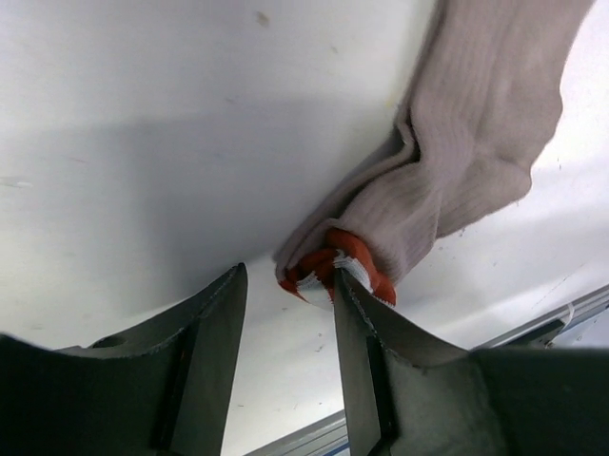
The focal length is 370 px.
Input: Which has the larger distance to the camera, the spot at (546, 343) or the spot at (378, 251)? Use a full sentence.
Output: Of the spot at (546, 343) and the spot at (378, 251), the more remote from the camera is the spot at (546, 343).
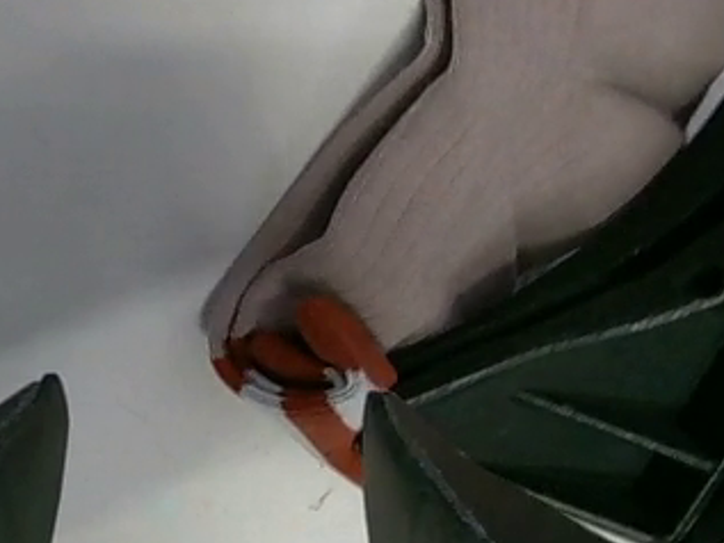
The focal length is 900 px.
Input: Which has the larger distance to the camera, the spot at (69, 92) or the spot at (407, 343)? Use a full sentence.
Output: Of the spot at (69, 92) and the spot at (407, 343), the more remote from the camera is the spot at (407, 343).
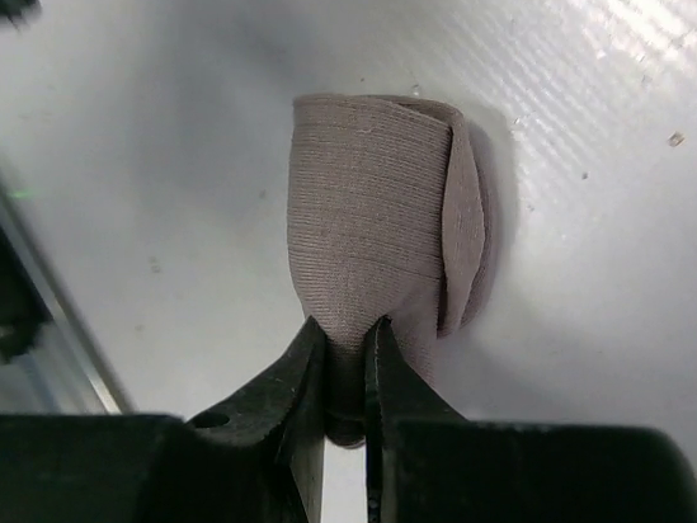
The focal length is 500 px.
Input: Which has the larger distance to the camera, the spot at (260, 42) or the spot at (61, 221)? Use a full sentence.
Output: Of the spot at (260, 42) and the spot at (61, 221), the more remote from the camera is the spot at (61, 221).
